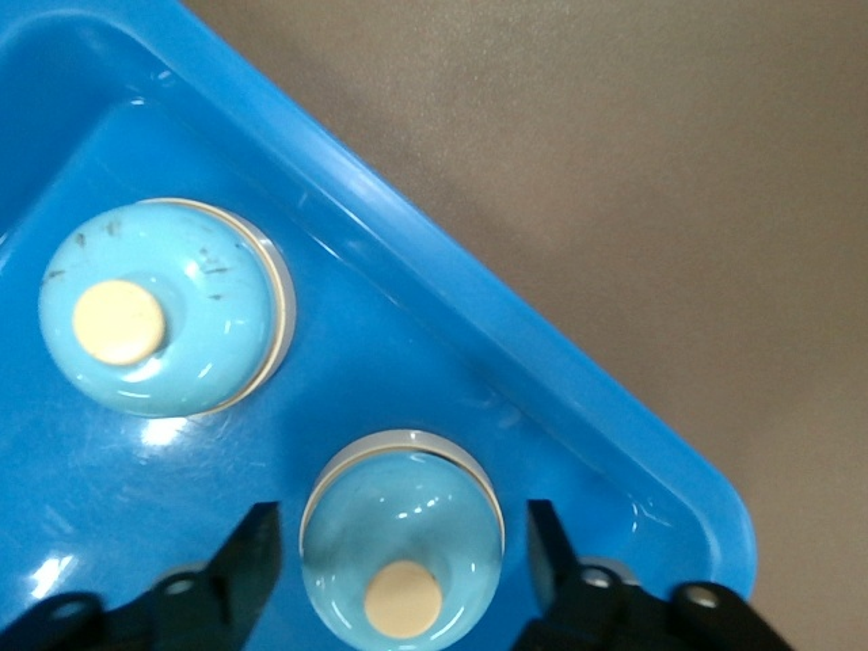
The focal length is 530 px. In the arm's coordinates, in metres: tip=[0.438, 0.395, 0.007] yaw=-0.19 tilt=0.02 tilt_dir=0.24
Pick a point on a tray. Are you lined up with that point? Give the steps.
Tray: pixel (128, 105)
Spot straight below the gripper: (402, 518)
Error right in the picture ≈ -0.078 m
Error up in the picture ≈ 0.126 m
Picture right, in the arm's axes = (cos(yaw), sin(yaw)) = (cos(-0.19), sin(-0.19)) = (0.982, -0.189)
Picture up, in the arm's axes = (-sin(yaw), cos(yaw)) = (0.189, 0.982)
Move = error right * picture right + error up * picture up = -0.078 * (0.982, -0.189) + 0.126 * (0.189, 0.982) = (-0.053, 0.138) m
Goal = tip + move = (0.438, 0.395) + (-0.053, 0.138) = (0.385, 0.533) m
Length of the move = sqrt((-0.053)^2 + 0.138^2) = 0.148 m
Lined up (within 0.02 m)? 0.148 >= 0.02, so no
